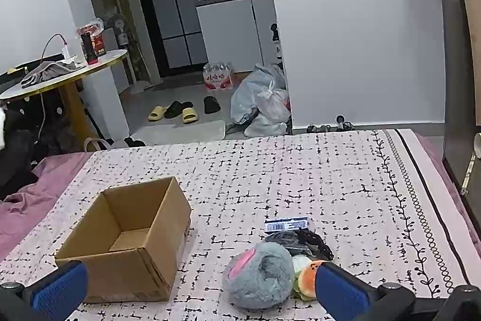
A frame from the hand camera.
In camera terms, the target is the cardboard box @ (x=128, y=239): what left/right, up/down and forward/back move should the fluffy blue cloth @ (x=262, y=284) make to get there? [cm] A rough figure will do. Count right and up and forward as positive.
[-21, +2, +23]

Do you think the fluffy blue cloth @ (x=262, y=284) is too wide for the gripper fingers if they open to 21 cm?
no

